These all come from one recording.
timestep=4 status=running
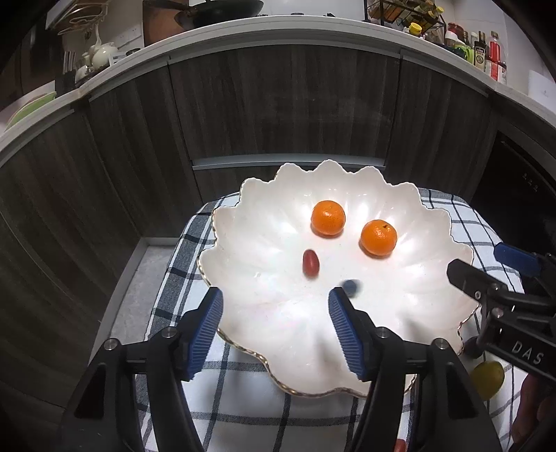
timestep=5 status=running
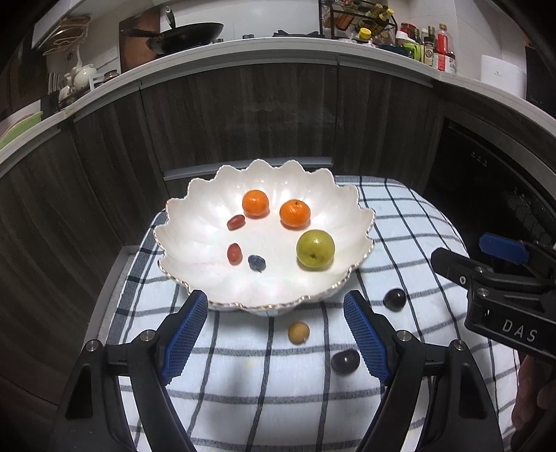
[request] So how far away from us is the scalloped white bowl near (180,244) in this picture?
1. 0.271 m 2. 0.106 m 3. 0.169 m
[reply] 1
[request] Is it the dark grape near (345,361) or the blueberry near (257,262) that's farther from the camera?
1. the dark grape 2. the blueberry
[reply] 2
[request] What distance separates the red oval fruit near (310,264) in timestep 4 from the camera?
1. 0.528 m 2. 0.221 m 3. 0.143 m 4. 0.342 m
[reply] 2
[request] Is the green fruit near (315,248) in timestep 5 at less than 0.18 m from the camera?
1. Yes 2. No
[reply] 2
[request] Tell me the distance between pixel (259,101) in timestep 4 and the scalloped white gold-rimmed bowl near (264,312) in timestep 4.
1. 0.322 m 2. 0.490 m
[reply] 2
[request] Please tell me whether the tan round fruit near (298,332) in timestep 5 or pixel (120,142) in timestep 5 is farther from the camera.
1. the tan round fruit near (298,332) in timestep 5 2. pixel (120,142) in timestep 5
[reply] 2
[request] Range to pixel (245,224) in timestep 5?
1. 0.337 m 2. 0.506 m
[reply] 1
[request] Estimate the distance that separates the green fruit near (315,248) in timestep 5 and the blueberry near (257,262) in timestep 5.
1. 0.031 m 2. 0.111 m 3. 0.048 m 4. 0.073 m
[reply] 4
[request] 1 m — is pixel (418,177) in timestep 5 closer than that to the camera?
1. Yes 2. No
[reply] 1
